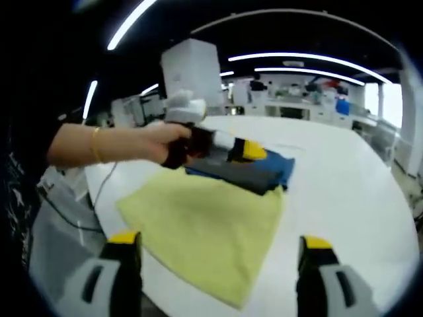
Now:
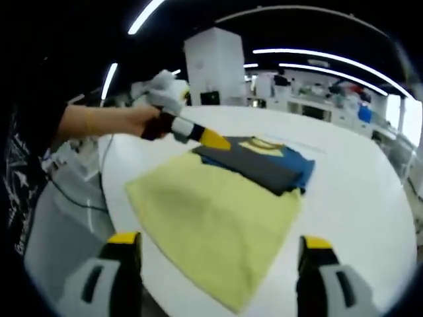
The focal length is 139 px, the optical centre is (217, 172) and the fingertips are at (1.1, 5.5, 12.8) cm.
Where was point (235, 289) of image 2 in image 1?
[233, 287]
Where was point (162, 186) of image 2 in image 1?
[152, 200]
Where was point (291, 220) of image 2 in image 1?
[277, 218]
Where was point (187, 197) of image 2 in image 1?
[177, 208]
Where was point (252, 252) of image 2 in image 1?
[245, 252]
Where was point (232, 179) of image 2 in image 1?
[216, 186]
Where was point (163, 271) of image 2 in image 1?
[162, 278]
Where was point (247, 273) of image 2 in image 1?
[243, 271]
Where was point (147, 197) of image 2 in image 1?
[139, 213]
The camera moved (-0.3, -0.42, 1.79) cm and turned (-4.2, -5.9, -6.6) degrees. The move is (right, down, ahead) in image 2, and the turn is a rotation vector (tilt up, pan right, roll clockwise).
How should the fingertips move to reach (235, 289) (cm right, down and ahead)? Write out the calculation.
In image 1: (233, 287)
Lens distortion: too large to triangulate
Estimated depth ~ 12.3 cm
Right of the camera ~ 2.1 cm
Down from the camera ~ 14.3 cm
From the fingertips = (right, down, depth) - fingertips = (2.1, 14.3, 12.3) - (1.1, 5.5, 12.8) = (1.0, 8.8, -0.5) cm
Between the fingers? no
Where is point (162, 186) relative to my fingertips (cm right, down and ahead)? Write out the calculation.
In image 1: (152, 200)
Lens distortion: small
Without the rotation = (152, 200) rotated by (4.2, 5.9, 6.6) degrees = (167, 182)
Disparity in x = 167 - 162 = 5 px, too small to triangulate
Estimated depth ~ 30.8 cm
Right of the camera ~ -13.0 cm
Down from the camera ~ 3.4 cm
From the fingertips = (right, down, depth) - fingertips = (-13.0, 3.4, 30.8) - (1.1, 5.5, 12.8) = (-14.1, -2.1, 18.0) cm
Between the fingers? no
